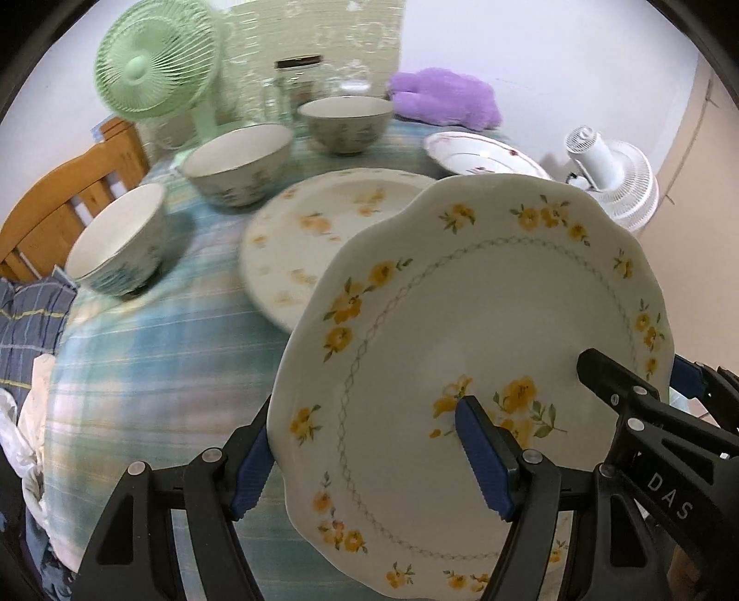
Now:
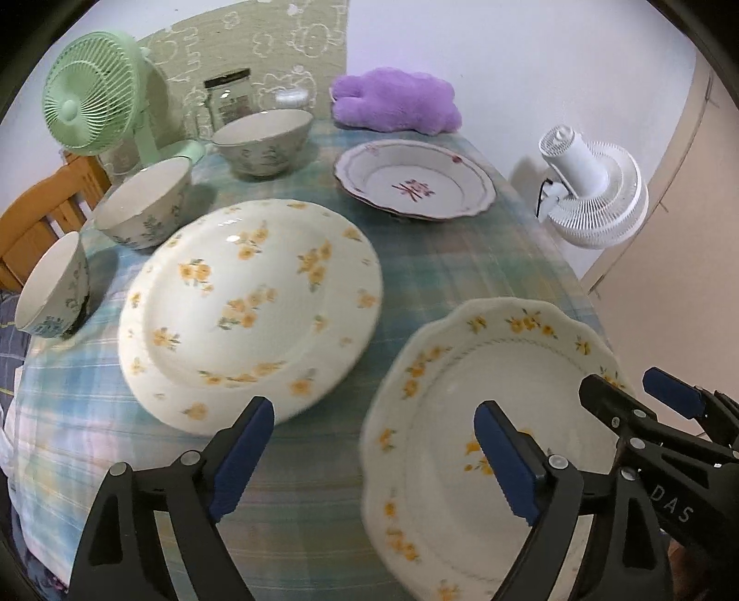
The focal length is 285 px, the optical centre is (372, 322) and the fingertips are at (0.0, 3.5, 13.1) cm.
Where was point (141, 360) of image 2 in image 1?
[289, 294]
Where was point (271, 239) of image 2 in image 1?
[388, 201]
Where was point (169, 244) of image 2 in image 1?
[284, 196]
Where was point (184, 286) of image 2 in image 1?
[306, 235]
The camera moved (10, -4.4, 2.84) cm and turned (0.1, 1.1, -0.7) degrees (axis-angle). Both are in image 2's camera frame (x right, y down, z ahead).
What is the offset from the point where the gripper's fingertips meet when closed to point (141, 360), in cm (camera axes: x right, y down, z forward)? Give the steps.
In image 1: (289, 294)
Lens distortion: too large to triangulate
Depth ≈ 14.2 cm
Right of the camera ≈ -15.5 cm
Down from the camera ≈ 2.6 cm
From the fingertips = (right, down, depth) - fingertips = (-15.5, 2.6, 14.2) - (0.0, 3.5, 13.1) = (-15.5, -0.9, 1.1) cm
Between the fingers? no
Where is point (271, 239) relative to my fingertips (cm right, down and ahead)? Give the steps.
In image 1: (388, 201)
Lens distortion: too large to triangulate
Depth ≈ 22.9 cm
Right of the camera ≈ -8.8 cm
Down from the camera ≈ -7.2 cm
From the fingertips = (right, down, depth) - fingertips = (-8.8, -7.2, 22.9) - (0.0, 3.5, 13.1) = (-8.8, -10.7, 9.8) cm
Between the fingers? no
